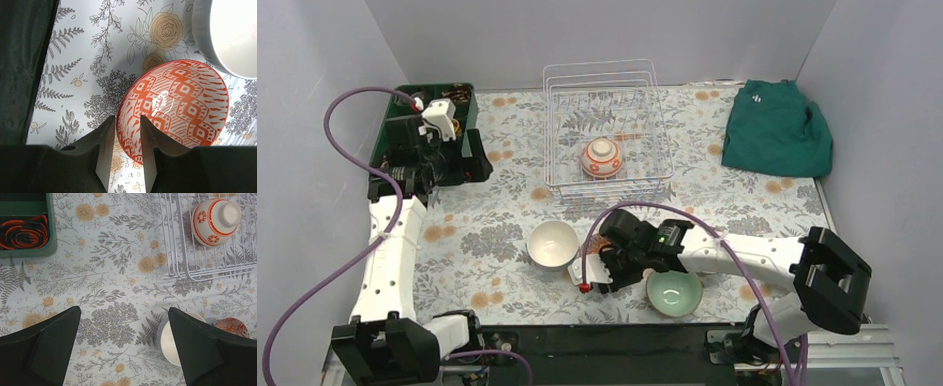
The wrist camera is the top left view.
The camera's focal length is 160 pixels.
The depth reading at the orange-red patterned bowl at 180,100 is 191 mm.
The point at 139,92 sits 173 mm from the camera.
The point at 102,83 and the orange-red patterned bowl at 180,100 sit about 96 mm from each other.
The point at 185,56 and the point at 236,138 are 174 mm apart.
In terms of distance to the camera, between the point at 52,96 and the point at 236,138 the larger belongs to the point at 236,138.
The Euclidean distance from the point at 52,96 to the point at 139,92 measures 98 mm.
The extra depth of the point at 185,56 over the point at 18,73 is 29 mm.
